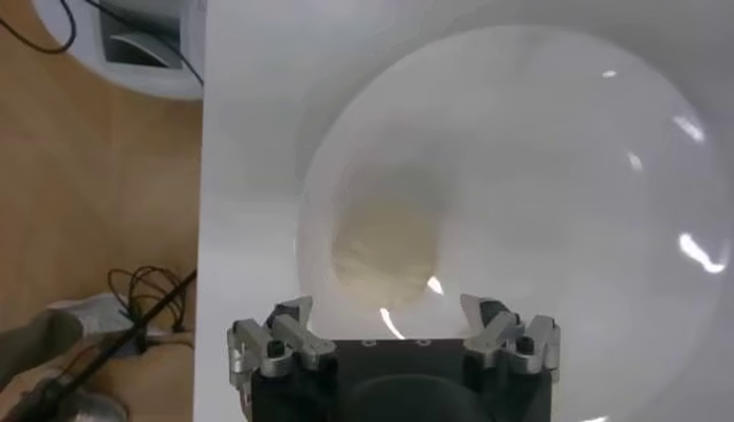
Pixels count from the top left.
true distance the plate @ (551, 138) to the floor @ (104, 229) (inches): 48.2
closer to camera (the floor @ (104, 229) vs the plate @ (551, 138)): plate
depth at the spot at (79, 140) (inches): 41.3
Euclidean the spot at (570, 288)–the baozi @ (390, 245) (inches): 5.7
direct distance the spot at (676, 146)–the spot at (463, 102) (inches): 6.1
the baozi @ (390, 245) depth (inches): 11.4
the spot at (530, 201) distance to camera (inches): 11.1
